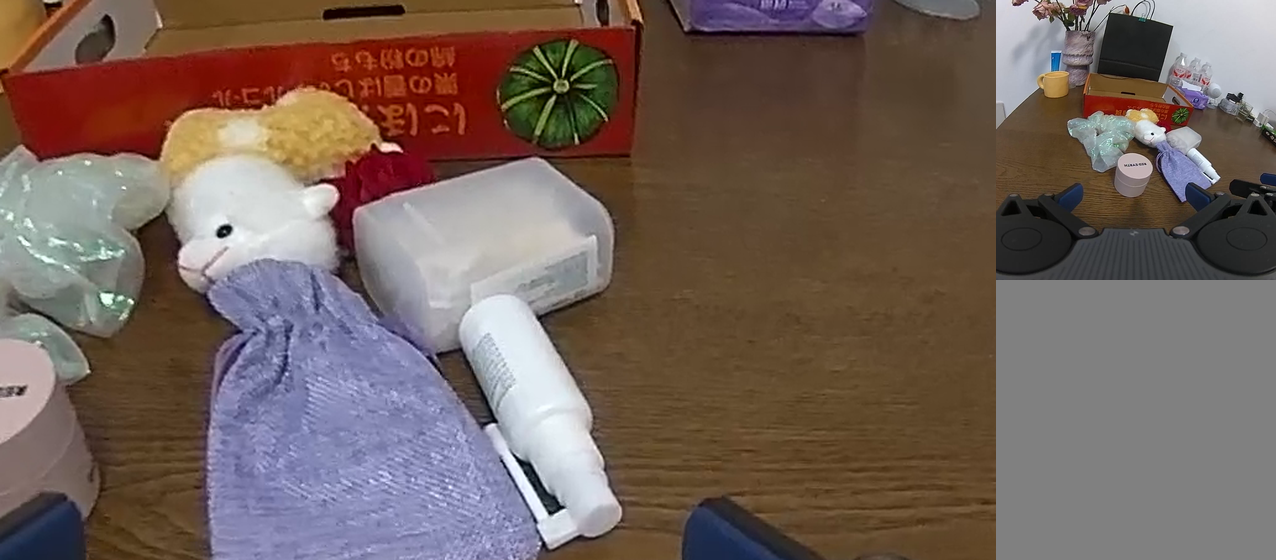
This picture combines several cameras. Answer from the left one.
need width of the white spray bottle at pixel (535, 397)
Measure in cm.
3.0 cm.
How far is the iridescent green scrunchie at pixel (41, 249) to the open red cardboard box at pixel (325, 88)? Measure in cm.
16.5 cm.
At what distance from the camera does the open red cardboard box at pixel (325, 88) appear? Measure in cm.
44.5 cm.
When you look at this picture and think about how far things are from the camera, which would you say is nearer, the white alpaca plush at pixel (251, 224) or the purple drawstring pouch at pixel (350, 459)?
The purple drawstring pouch.
